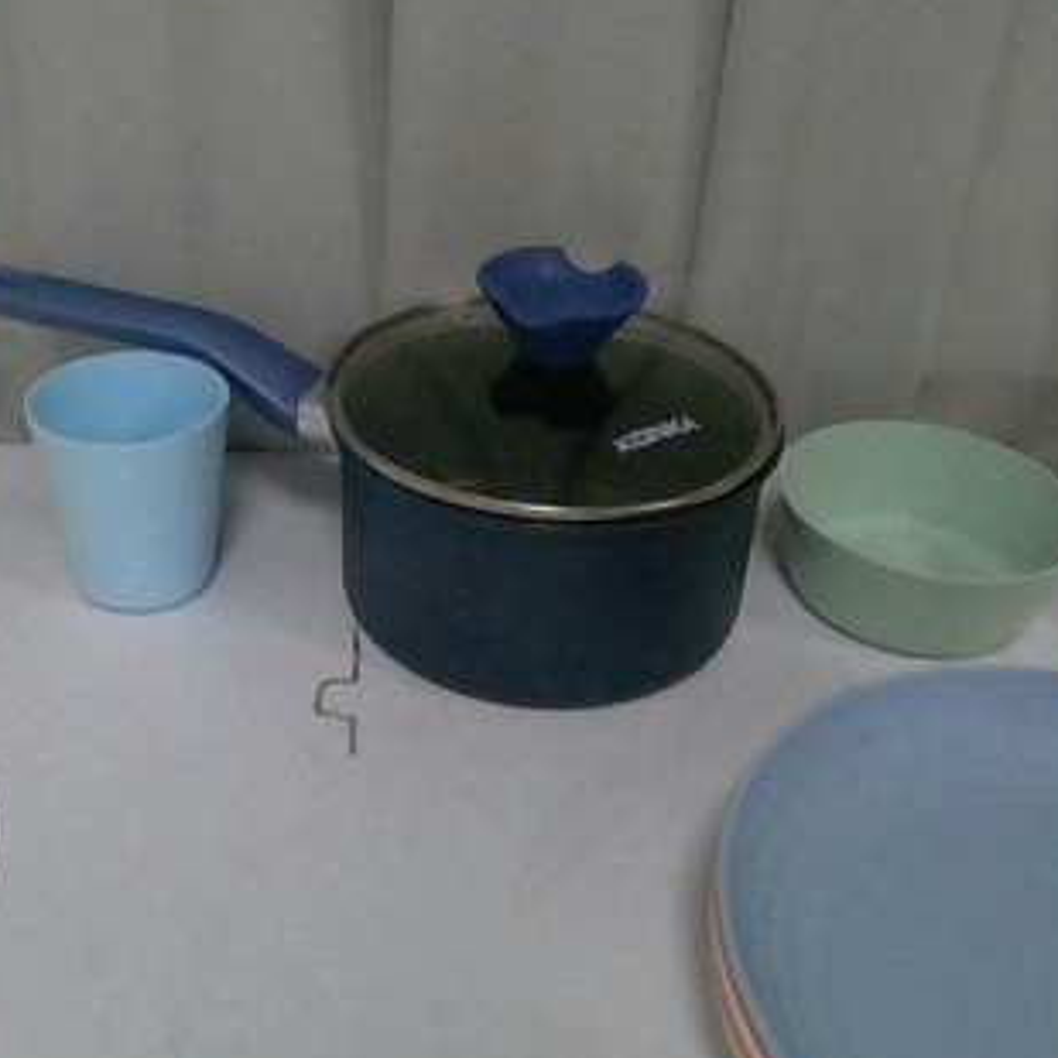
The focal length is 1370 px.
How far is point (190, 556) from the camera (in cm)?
53.4
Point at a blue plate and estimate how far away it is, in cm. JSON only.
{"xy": [915, 929], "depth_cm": 39.9}
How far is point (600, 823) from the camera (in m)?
0.448
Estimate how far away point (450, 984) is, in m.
0.391
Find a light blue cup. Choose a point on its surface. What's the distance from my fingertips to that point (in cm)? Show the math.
Where the fingertips would meet: at (513, 760), depth ≈ 10.2 cm
Light blue cup: at (124, 505), depth ≈ 50.3 cm
Ahead = object depth - fingertip depth = 50.3 - 10.2 = 40.1 cm
Right of the fingertips ≈ -10.8 cm
Down from the fingertips ≈ -0.9 cm
Total distance = sqrt(ahead^2 + right^2 + down^2) = sqrt(40.1^2 + (-10.8)^2 + (-0.9)^2) = 41.5 cm
